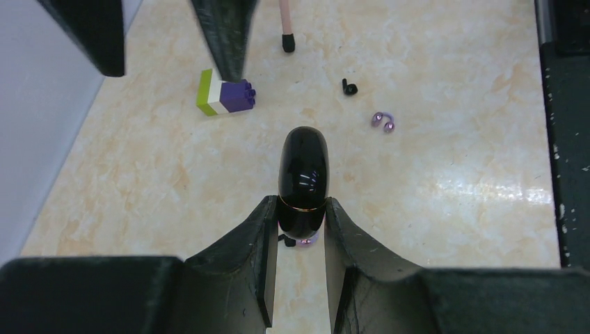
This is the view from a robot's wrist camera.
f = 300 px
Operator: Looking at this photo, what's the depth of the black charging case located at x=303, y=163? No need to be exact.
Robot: 129 millimeters
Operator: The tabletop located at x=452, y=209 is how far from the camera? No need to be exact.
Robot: 321 millimeters
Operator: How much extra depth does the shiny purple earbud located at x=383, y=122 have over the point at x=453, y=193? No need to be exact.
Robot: 55 millimeters
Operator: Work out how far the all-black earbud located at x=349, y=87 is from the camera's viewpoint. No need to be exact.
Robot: 404 millimeters
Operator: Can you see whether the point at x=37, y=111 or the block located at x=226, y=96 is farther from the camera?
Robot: the point at x=37, y=111
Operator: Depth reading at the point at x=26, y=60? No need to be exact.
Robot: 489 millimeters
